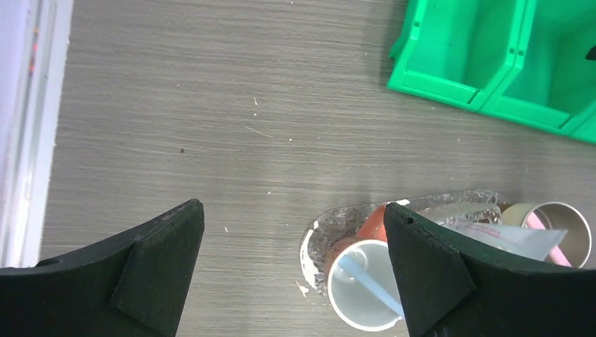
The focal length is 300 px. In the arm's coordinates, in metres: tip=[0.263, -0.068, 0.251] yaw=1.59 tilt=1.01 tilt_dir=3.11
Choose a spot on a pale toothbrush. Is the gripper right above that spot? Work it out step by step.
Pale toothbrush: at (370, 281)
Spot straight below the gripper: (281, 209)
Offset right in the picture ≈ 0.090 m
Offset up in the picture ≈ -0.073 m
Picture right, in the arm's axes = (cos(yaw), sin(yaw)) = (cos(1.59), sin(1.59)) = (-0.019, 1.000)
Picture up, in the arm's axes = (-sin(yaw), cos(yaw)) = (-1.000, -0.019)
Move = offset right × picture right + offset up × picture up = 0.090 × (-0.019, 1.000) + (-0.073) × (-1.000, -0.019) = (0.071, 0.091) m
Target = tip + move = (0.263, -0.068) + (0.071, 0.091) = (0.334, 0.023) m
Length of the move = √(0.071² + 0.091²) = 0.115 m
Lined up (within 0.02 m)? 0.115 ≥ 0.02, so no
